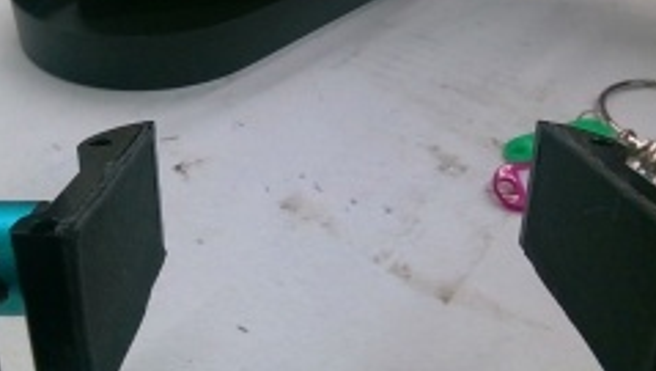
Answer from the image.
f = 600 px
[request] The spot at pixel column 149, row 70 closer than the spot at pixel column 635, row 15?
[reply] Yes.
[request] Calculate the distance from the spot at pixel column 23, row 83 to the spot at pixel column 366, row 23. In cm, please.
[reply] 20.1 centimeters.
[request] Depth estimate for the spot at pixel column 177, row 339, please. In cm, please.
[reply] 18.8 centimeters.
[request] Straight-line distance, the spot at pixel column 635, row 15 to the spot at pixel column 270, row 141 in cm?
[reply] 28.6 centimeters.
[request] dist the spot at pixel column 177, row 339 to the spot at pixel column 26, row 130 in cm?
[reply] 13.8 centimeters.
